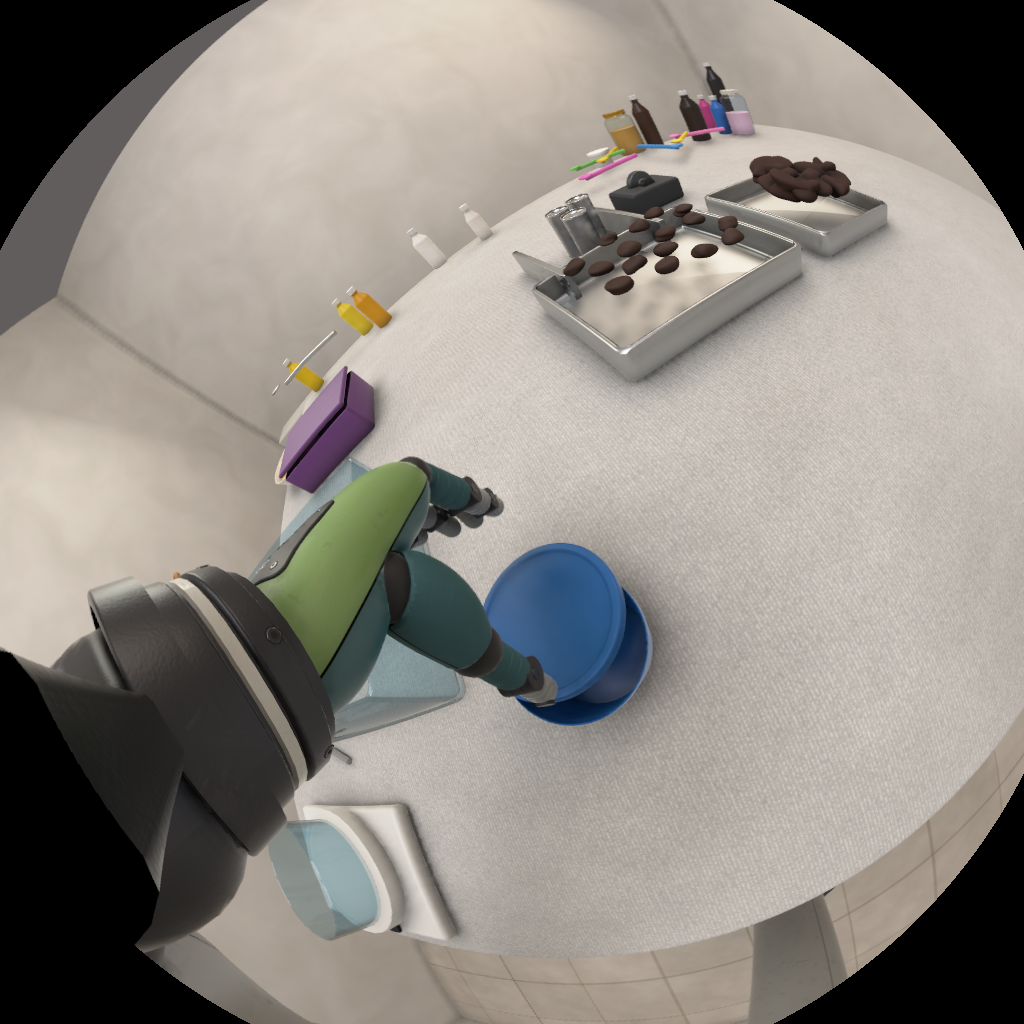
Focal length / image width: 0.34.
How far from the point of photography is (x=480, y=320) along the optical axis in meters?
0.553

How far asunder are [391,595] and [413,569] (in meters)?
0.010

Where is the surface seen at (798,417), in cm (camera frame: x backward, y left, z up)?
(-21.6, -24.4, 8.0)

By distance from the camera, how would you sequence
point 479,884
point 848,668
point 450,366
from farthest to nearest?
point 450,366 > point 479,884 > point 848,668

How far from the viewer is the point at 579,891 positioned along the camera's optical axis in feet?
0.501

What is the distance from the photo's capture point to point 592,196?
1.990 ft

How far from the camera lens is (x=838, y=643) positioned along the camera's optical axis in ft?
0.484

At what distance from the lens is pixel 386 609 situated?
86mm

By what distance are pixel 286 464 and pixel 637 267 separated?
66.7cm

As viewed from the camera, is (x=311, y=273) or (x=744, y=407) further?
(x=311, y=273)

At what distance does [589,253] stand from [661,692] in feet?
1.766

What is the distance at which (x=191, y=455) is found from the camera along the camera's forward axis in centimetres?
132.7

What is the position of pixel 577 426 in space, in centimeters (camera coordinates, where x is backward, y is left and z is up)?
(-34.1, -6.7, 8.7)

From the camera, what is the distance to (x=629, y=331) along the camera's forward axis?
34.8cm

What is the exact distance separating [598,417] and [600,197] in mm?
733

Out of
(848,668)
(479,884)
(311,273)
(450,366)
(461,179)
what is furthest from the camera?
(311,273)

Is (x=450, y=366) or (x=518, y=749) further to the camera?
(x=450, y=366)

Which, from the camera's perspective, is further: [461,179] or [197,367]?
[197,367]

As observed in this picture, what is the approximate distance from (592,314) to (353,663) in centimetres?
45.9

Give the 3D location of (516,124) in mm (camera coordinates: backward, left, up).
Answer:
(-1000, -24, 2055)

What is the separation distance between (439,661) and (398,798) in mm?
322

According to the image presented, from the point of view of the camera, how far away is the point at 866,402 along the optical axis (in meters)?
0.178

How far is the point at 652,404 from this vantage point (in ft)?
0.992
